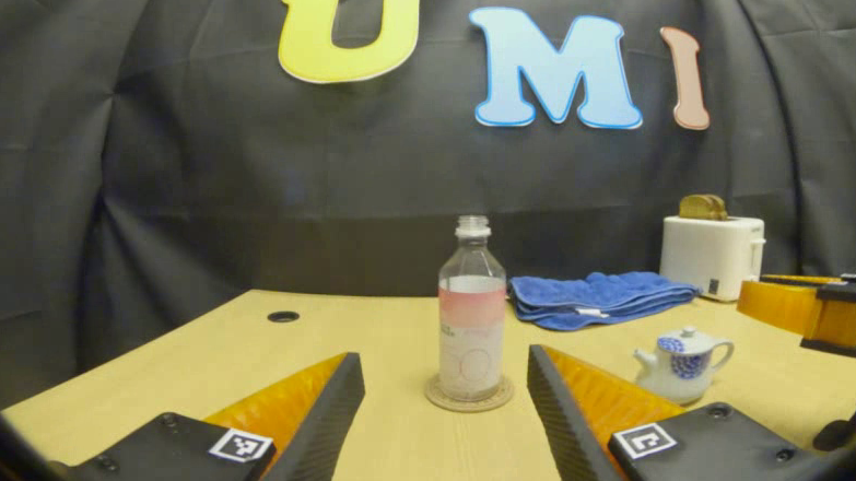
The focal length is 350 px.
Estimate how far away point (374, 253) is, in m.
0.664
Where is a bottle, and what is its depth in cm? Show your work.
Position in the image: (472, 318)
Edge pixels: (440, 308), (504, 308)
Size in pixels = 504 - 440 = 64 px
Physical size ≈ 6.1 cm
Distance = focal length * physical size / size in pixels = 350 * 6.1 / 64 = 33.4 cm
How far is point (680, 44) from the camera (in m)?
0.674
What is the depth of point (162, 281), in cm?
63.8
